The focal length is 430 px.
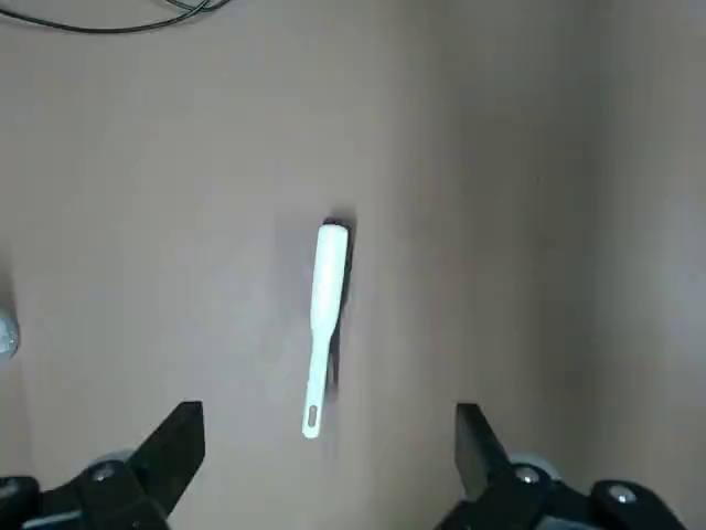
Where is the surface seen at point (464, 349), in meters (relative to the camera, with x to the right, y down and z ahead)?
(0.160, 0.114, 0.624)

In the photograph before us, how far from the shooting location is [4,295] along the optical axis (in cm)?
61.6

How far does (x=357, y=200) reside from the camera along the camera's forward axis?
23.63 inches

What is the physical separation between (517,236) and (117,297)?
1.909 feet

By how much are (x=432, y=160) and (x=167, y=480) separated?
546mm

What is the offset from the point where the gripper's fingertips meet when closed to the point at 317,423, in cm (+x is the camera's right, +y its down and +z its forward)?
(-4.0, 14.6, 39.5)

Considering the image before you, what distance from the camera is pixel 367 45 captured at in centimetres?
57.7

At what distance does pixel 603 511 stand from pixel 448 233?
53.4 centimetres

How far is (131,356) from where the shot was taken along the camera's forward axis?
2.055 ft

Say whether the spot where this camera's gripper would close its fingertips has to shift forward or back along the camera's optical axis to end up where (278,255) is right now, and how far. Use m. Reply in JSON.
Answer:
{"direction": "forward", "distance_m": 0.453}

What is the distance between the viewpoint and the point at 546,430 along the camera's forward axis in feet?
2.093

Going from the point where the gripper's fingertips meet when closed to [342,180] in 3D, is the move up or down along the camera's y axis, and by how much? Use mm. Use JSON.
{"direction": "up", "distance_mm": 177}

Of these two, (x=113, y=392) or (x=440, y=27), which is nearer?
(x=440, y=27)

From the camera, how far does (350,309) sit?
24.32 inches

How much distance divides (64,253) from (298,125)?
0.382 metres

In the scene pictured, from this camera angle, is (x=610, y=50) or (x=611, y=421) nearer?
(x=610, y=50)

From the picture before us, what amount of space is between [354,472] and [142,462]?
59.7 cm

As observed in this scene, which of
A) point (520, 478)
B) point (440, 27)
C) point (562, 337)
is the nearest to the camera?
point (520, 478)

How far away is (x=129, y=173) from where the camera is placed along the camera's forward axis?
596 millimetres

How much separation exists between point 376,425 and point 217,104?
51.3 cm

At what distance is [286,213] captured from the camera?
1.977 feet

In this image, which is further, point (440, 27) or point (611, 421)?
point (611, 421)

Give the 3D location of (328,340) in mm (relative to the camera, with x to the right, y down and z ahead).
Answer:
(-36, 94, 580)

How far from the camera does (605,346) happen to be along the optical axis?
624 mm

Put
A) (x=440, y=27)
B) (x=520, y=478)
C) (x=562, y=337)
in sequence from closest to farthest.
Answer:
(x=520, y=478) → (x=440, y=27) → (x=562, y=337)

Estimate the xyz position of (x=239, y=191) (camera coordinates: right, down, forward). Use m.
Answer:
(-0.161, -0.111, 0.599)

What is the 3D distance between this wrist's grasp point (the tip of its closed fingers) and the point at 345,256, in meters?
0.420
